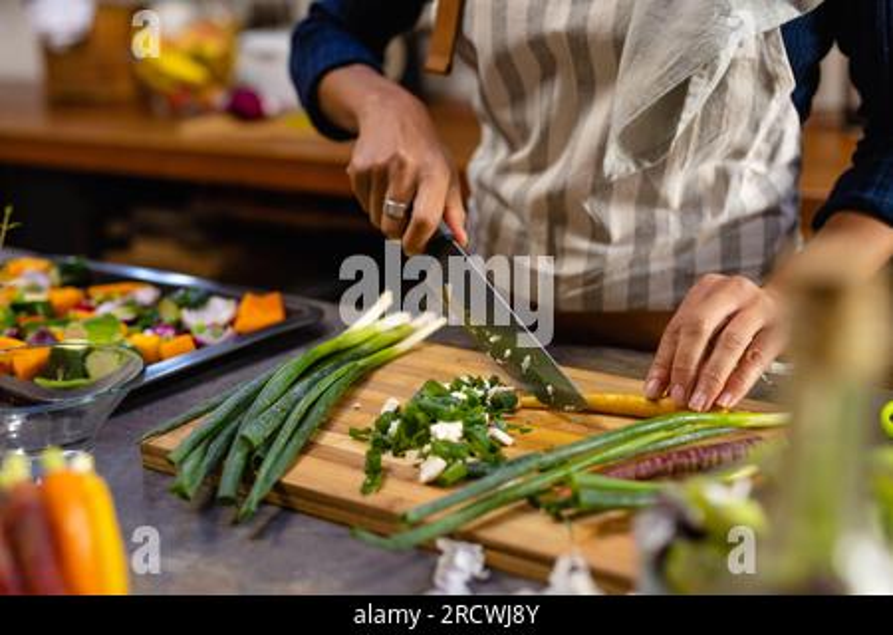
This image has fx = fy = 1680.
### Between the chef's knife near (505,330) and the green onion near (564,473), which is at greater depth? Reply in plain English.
The chef's knife is farther.

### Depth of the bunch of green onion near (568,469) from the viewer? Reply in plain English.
It's 1.2 m away.

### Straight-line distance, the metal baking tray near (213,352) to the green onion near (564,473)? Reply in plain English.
About 0.5 m.

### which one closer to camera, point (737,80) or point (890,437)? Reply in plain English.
That's point (890,437).

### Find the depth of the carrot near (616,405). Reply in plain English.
About 1.4 m from the camera.

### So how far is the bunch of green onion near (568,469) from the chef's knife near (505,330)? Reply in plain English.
0.2 m

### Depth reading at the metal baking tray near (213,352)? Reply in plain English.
It's about 1.5 m away.

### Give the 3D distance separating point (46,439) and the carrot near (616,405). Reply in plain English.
I get 0.5 m.

